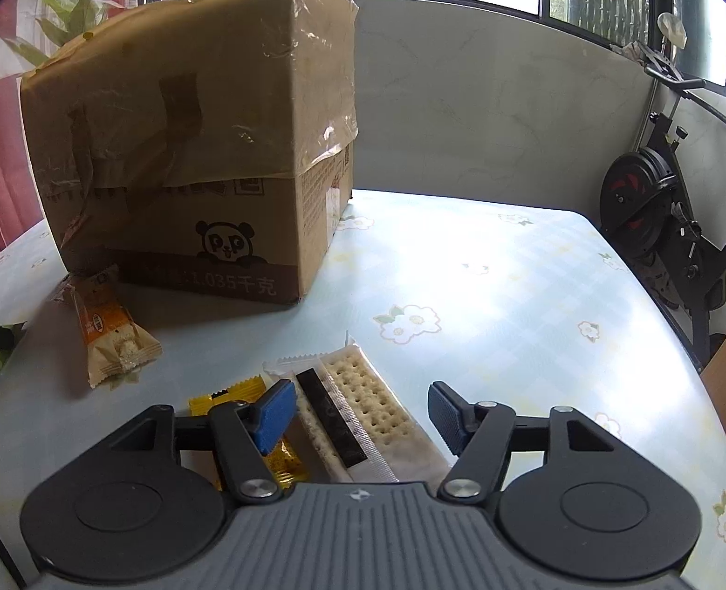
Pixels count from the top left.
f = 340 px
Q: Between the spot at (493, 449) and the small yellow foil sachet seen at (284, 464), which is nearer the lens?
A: The spot at (493, 449).
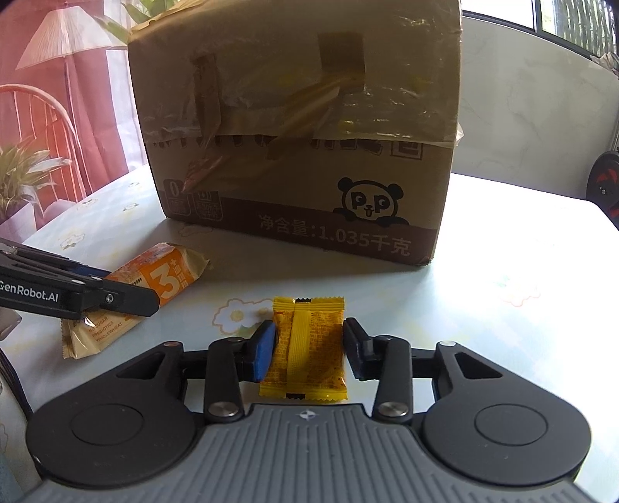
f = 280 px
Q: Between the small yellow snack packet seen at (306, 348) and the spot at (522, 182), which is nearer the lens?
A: The small yellow snack packet seen at (306, 348).
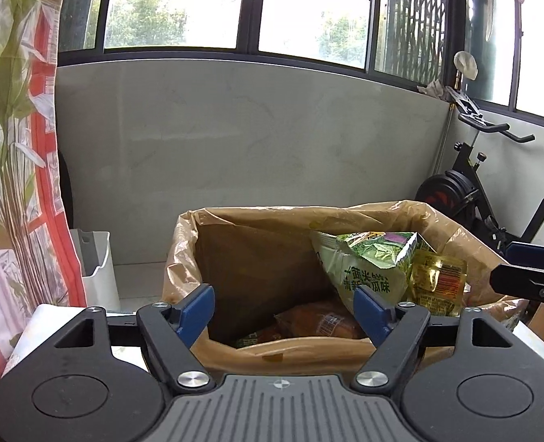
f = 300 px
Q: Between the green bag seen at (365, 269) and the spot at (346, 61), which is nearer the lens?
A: The green bag seen at (365, 269).
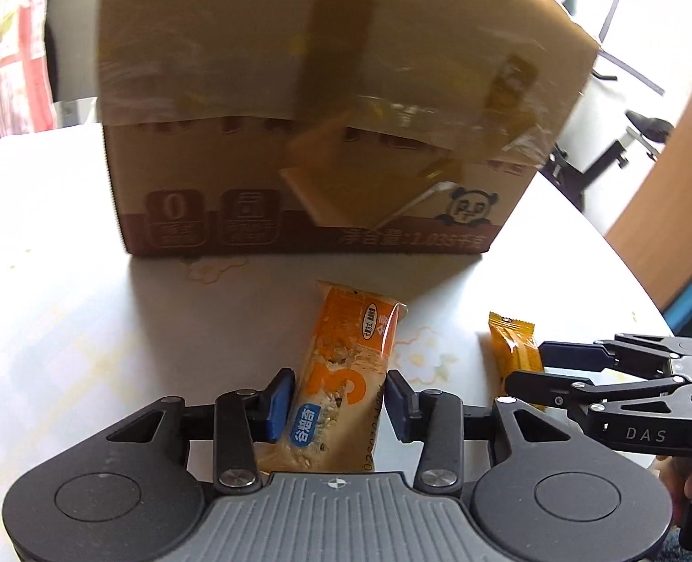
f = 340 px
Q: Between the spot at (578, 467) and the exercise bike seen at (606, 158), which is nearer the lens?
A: The spot at (578, 467).
